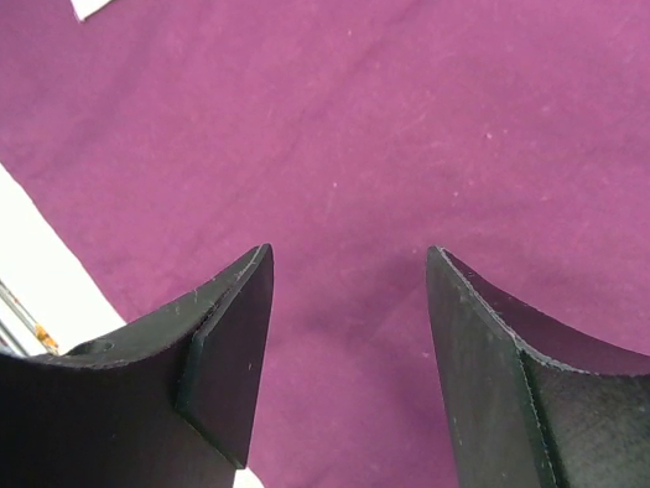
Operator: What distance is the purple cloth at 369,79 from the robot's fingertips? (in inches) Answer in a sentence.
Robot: Distance from the claw tips to the purple cloth at 369,79 is estimated at 4.3 in.
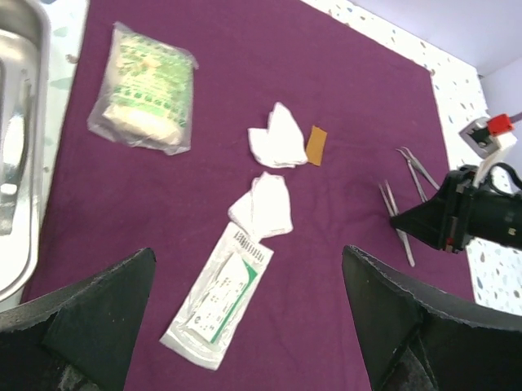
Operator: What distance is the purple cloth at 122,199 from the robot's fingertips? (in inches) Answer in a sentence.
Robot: Distance from the claw tips to the purple cloth at 122,199 is estimated at 7.1 in.
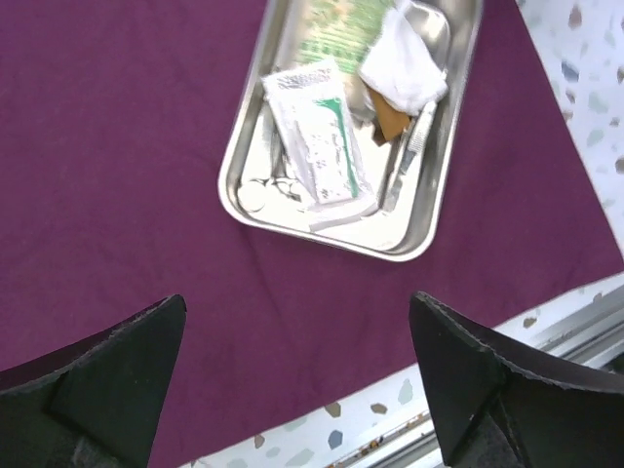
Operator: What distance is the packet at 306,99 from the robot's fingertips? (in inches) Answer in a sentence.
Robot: Distance from the claw tips to the packet at 306,99 is estimated at 7.7 in.
